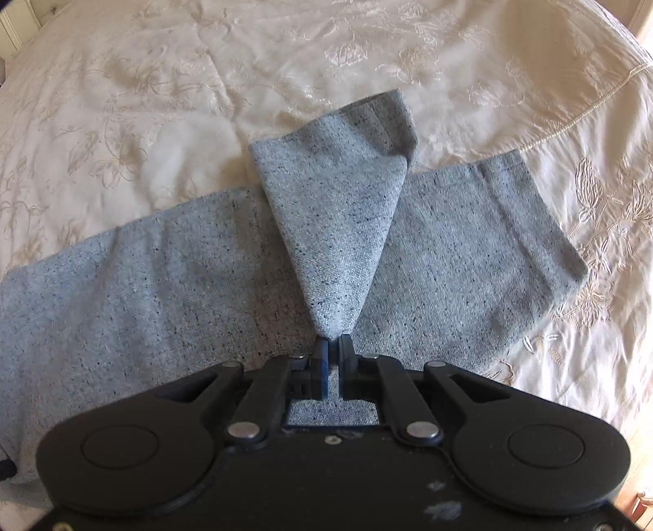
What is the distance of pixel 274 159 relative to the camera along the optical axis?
193 millimetres

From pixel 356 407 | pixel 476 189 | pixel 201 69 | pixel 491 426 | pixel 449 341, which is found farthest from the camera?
pixel 201 69

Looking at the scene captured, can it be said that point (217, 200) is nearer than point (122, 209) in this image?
Yes

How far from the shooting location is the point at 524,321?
18.5cm

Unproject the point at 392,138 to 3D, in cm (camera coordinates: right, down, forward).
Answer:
(4.0, -9.3, 19.5)

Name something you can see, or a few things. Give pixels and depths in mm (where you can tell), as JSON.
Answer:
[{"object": "bedspread", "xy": [204, 82], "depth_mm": 272}, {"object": "pants", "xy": [335, 221]}]

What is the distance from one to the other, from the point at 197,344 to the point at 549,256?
0.259m

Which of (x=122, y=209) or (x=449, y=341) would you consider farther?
(x=122, y=209)

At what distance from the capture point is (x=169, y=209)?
0.205m

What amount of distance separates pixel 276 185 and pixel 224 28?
355 mm

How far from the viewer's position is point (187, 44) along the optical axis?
307 mm

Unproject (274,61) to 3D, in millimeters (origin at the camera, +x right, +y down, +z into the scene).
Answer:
(-69, -239, 283)

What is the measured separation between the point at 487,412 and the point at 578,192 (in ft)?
0.927

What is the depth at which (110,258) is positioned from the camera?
19.2 centimetres

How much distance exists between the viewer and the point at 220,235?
0.180m

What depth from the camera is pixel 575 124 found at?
226 mm

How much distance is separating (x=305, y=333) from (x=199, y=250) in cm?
8.7

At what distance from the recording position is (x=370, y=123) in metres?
0.198
